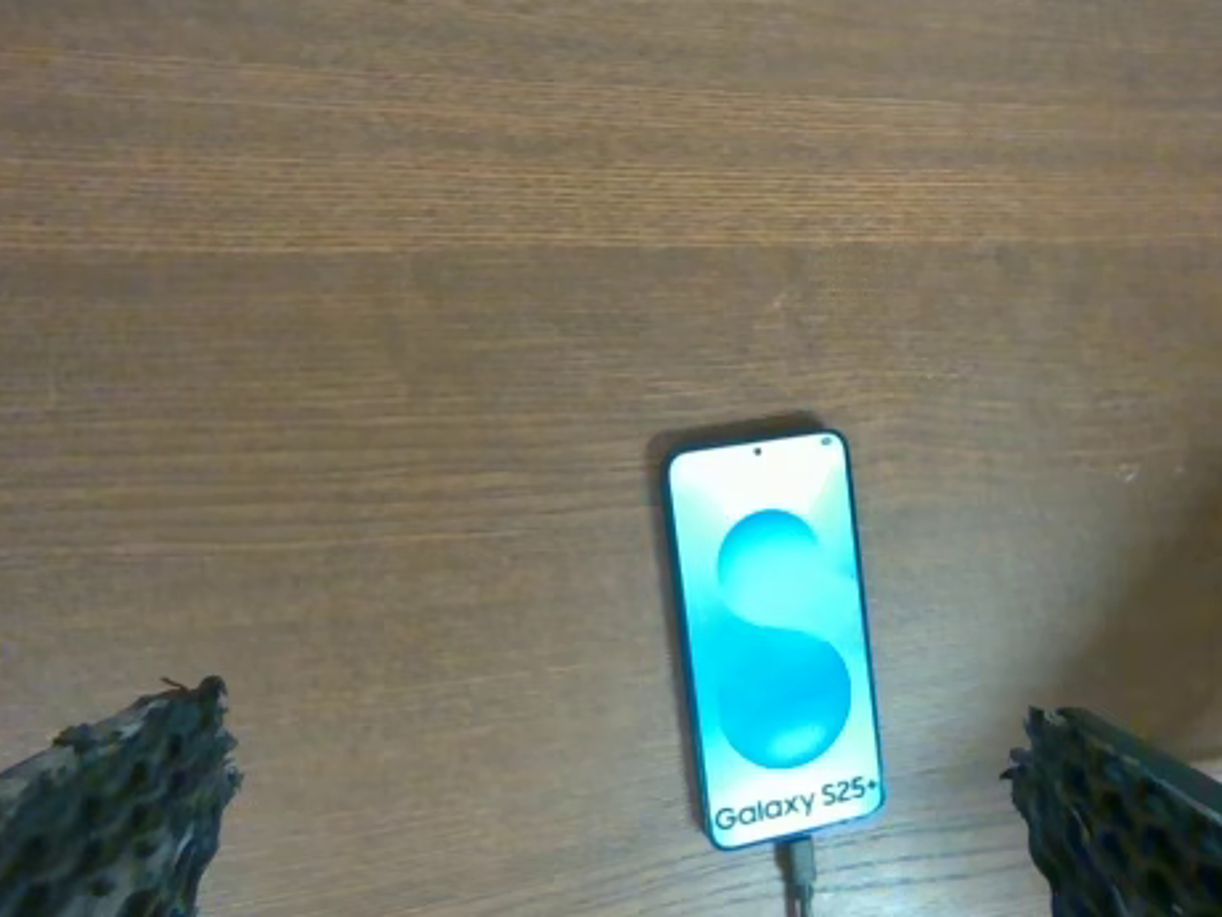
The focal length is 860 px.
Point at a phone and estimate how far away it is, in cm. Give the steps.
Position in the image: (777, 655)
Edge pixels: (753, 440), (798, 833)
Span in the image = sqrt((798 - 753)^2 + (833 - 440)^2) = 396 px
Actual span: about 15.4 cm
Distance from the camera = focal length * actual span / span in the image = 860 * 15.4 / 396 = 33.4 cm
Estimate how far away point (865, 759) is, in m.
0.34
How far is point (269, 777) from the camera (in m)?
0.30
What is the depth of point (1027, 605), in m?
0.37
